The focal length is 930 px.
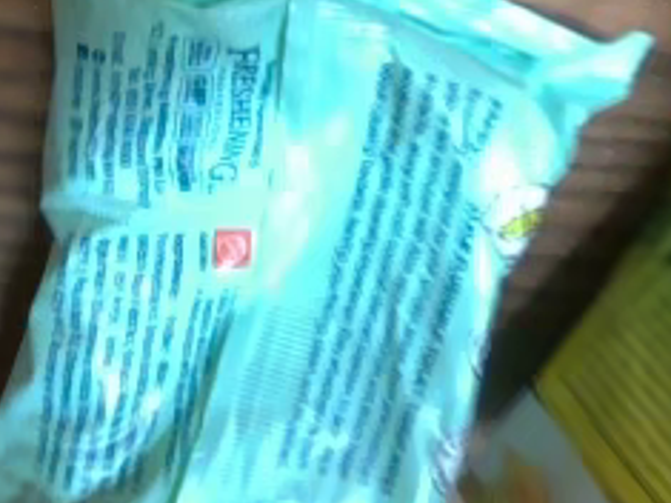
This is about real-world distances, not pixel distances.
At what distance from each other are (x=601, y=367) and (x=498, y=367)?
0.03m

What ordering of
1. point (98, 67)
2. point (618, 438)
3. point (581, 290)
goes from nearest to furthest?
1. point (98, 67)
2. point (618, 438)
3. point (581, 290)

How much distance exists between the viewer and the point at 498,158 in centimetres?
11.6

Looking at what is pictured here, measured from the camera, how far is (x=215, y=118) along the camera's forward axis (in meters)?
0.11

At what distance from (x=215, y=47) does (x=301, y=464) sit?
0.06 meters

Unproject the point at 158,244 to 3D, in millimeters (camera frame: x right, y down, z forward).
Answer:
(-23, -1, 119)

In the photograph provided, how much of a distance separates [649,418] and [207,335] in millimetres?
61

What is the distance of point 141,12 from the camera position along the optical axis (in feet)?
0.34

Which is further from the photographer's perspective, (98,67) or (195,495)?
(195,495)

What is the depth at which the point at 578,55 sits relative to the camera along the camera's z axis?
117 mm

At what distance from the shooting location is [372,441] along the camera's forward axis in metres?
0.13

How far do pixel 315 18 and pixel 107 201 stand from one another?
0.114 ft

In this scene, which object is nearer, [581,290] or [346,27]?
[346,27]

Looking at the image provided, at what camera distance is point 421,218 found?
0.12m

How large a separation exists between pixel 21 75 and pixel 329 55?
5.1cm

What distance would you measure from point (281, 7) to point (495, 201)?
0.120 feet

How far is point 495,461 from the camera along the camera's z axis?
149mm

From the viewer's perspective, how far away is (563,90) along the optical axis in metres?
0.12

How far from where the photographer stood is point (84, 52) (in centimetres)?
10.7

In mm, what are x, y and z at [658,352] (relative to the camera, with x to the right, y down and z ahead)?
(45, 14, 133)

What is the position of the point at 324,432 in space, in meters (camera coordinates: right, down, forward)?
(-0.002, 0.025, 0.130)

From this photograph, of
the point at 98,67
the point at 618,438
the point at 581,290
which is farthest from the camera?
the point at 581,290
